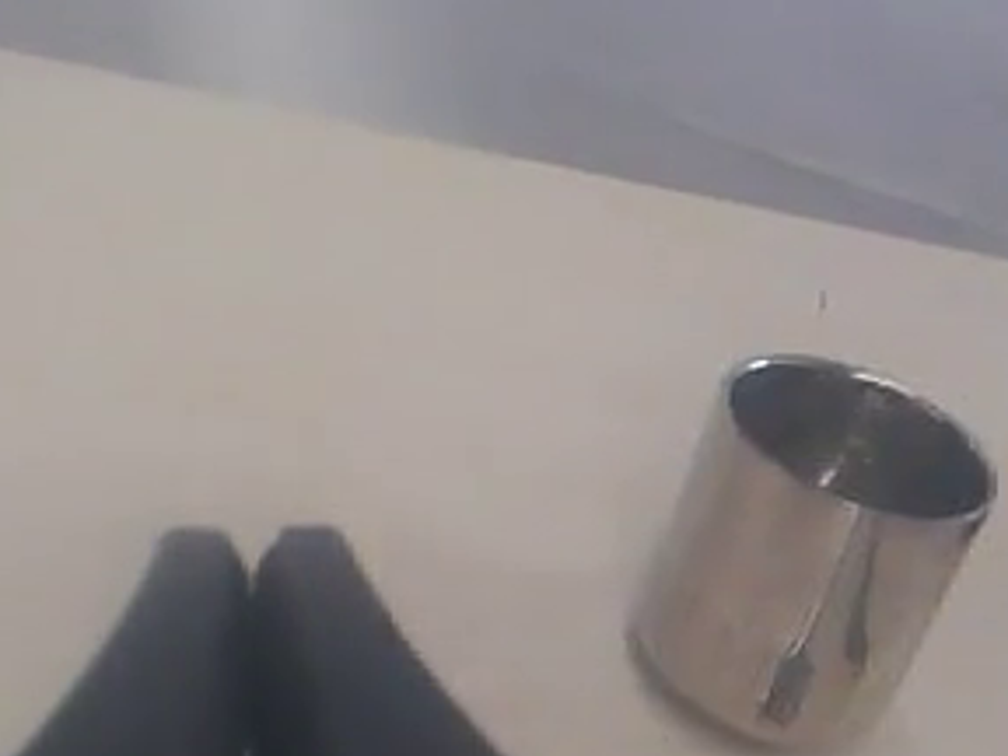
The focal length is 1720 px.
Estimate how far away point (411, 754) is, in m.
0.085
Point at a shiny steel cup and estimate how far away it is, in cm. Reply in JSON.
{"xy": [834, 505], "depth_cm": 39.9}
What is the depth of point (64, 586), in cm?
43.7
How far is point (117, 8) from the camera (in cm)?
91.4
